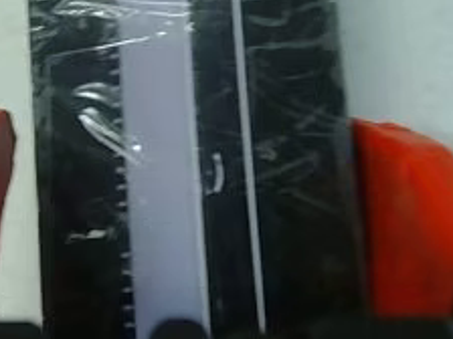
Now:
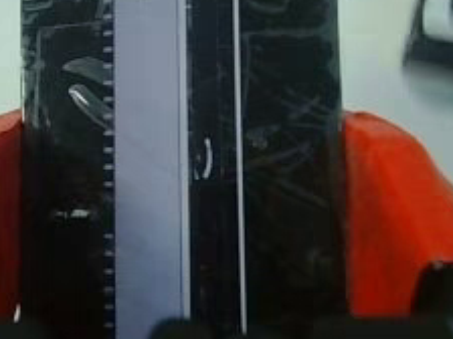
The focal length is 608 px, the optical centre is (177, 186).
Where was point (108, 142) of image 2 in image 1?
moved
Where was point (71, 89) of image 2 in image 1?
moved
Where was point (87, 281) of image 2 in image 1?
moved
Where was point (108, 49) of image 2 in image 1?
moved
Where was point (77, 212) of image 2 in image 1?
moved
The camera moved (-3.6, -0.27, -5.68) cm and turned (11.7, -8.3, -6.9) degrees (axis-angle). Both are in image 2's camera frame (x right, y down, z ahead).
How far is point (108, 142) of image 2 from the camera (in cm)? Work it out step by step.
Same point in image 1: it moved, so can't triangulate
Estimated depth ≈ 11.4 cm
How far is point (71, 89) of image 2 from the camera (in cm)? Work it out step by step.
Same point in image 1: it moved, so can't triangulate
Estimated depth ≈ 11.7 cm
